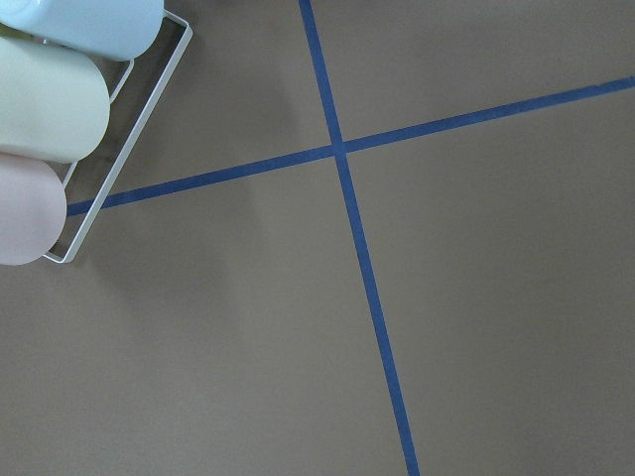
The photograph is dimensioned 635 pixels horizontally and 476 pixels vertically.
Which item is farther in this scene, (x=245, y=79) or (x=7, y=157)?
(x=245, y=79)

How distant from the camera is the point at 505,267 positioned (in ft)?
1.315

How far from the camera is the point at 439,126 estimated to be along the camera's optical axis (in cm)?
39.9

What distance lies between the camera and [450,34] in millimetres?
399

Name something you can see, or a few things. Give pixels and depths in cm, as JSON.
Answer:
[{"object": "cup rack", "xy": [126, 149], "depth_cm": 38.6}]

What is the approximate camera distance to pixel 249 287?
0.396 m

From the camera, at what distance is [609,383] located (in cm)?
40.3

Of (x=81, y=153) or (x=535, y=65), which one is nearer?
(x=81, y=153)

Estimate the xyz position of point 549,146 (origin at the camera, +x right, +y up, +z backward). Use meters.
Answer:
(0.201, 0.082, -0.401)

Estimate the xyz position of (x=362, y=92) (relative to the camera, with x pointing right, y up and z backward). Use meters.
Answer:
(0.038, 0.128, -0.398)

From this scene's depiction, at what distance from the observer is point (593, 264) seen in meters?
0.402

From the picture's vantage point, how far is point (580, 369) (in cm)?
40.3

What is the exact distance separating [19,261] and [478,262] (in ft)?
1.145

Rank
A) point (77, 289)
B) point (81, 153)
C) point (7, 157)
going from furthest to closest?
point (77, 289) → point (81, 153) → point (7, 157)

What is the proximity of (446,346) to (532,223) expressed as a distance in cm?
13.0

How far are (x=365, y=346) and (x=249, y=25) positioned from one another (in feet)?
0.963

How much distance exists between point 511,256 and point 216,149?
0.271 m

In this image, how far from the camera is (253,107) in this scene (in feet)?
1.297
